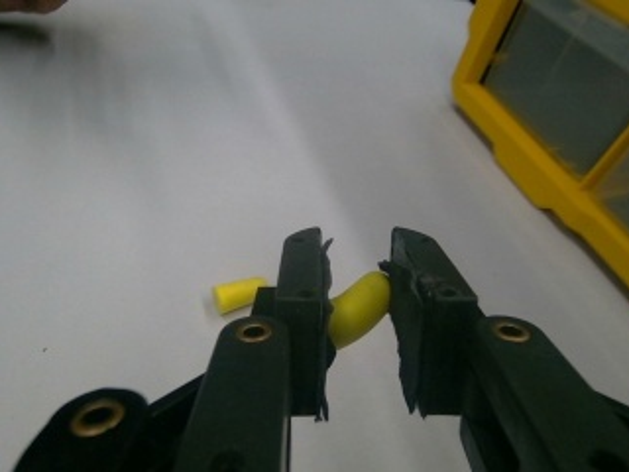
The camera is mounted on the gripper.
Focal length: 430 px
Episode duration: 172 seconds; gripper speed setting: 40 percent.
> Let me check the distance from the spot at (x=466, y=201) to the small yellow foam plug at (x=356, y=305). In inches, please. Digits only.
7.7
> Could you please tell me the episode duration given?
172 seconds
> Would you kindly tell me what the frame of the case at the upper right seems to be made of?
Yellow plastic
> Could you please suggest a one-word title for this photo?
Grasping
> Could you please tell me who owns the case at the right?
I'm sorry, but I can't tell from the photo who owns it.
